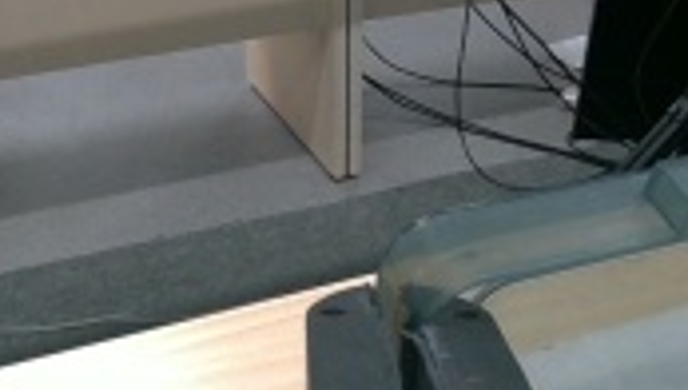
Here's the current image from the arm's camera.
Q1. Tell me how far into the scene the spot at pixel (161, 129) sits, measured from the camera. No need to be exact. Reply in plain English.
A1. The depth is 2.1 m.

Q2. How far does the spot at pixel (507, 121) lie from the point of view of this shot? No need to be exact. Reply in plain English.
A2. Maybe 2.1 m.

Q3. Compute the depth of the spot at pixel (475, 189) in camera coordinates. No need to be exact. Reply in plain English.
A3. About 1.8 m.

